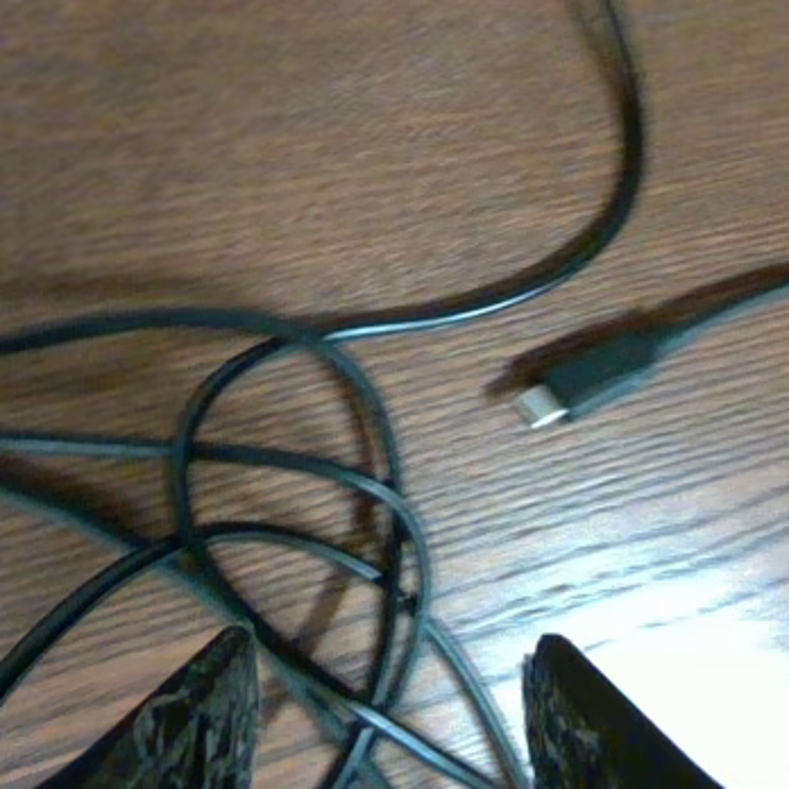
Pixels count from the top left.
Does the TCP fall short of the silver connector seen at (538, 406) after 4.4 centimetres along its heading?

Yes

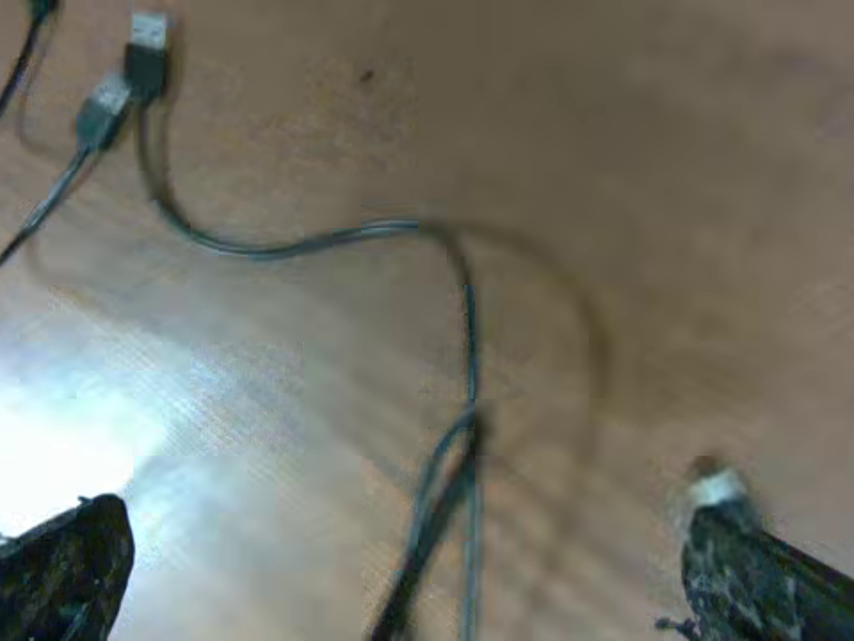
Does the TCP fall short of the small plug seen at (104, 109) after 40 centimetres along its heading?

No

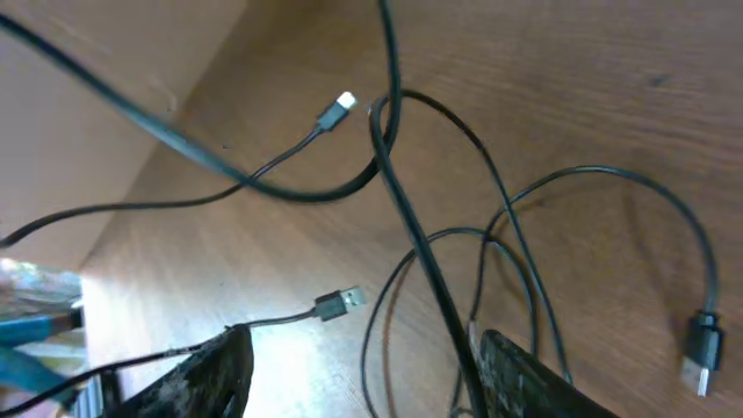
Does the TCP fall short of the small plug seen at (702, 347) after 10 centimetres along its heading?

No

